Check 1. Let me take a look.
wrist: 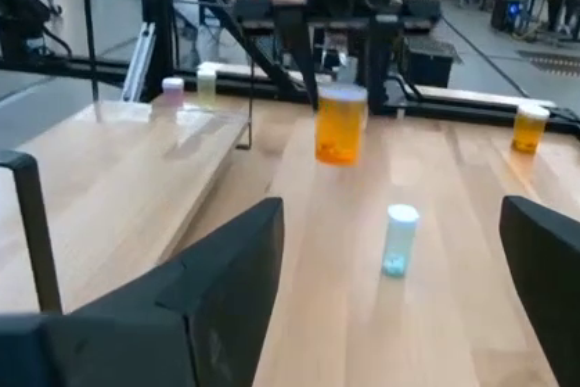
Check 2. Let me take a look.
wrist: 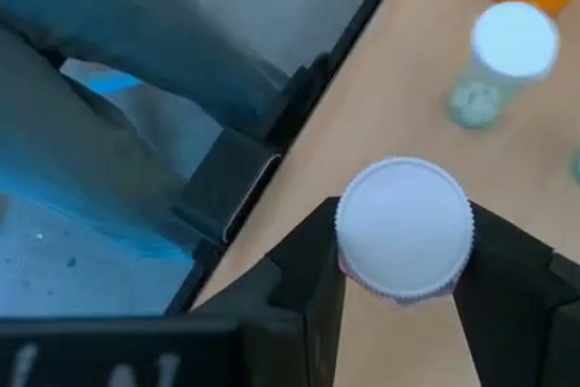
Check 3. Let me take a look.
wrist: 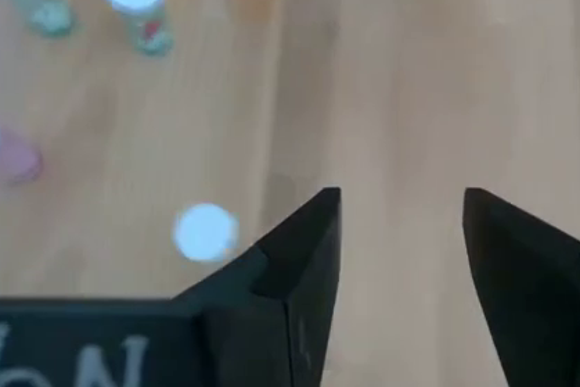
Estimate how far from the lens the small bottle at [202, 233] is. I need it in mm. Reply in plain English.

Approximately 206 millimetres.

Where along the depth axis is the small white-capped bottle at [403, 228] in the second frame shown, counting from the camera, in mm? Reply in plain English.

It's about 83 millimetres away.

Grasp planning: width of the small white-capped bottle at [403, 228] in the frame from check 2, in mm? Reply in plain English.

Approximately 26 millimetres.

